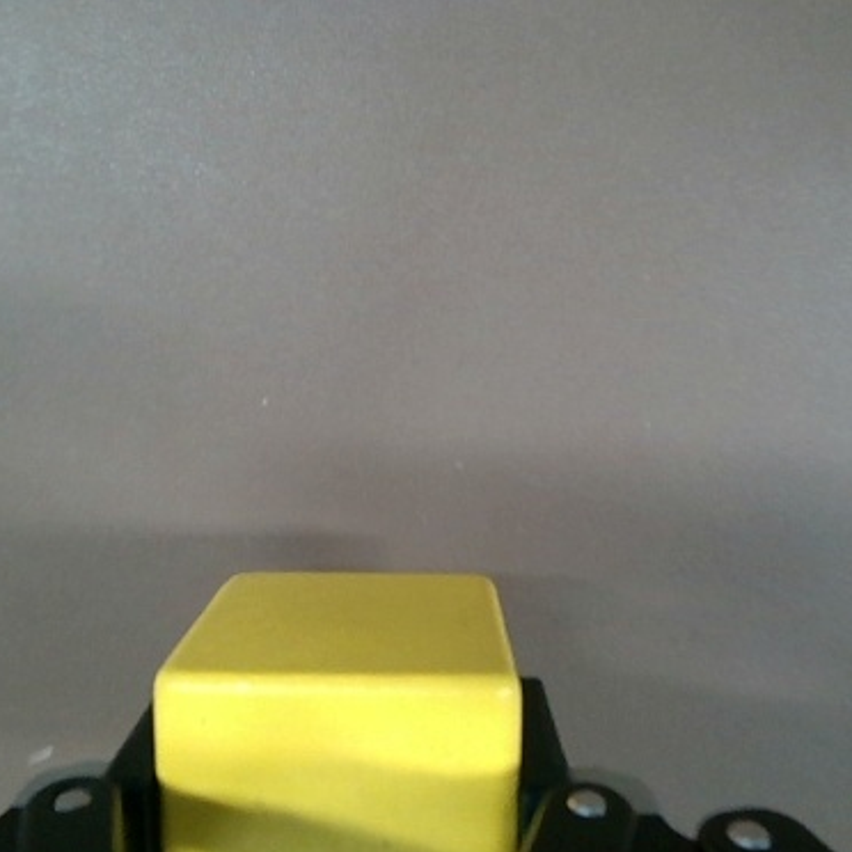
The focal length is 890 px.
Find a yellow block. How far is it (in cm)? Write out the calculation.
Pixel: (337, 708)
Endpoints: (156, 761), (518, 761)
Apparent size = 518 − 156 = 362 px
Real size ≈ 5.0 cm
Depth = focal length × real size ÷ apparent size = 890 × 5.0 ÷ 362 = 12.3 cm
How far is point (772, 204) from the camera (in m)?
0.192
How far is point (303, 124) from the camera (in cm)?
18.9
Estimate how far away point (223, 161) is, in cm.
18.9
